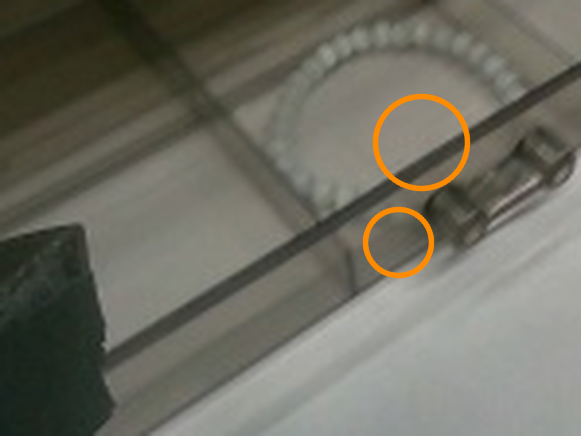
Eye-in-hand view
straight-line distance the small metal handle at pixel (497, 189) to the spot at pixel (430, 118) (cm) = 4.1
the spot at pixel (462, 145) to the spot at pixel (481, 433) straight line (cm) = 5.7
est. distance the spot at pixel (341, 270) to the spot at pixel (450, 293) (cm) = 2.6
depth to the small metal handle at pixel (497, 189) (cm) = 17.6
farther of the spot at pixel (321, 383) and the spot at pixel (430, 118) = spot at pixel (430, 118)
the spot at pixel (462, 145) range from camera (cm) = 16.8
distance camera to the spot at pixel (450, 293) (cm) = 18.0
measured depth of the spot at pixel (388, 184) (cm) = 16.4
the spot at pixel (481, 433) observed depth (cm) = 16.0
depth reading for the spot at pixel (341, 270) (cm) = 17.3
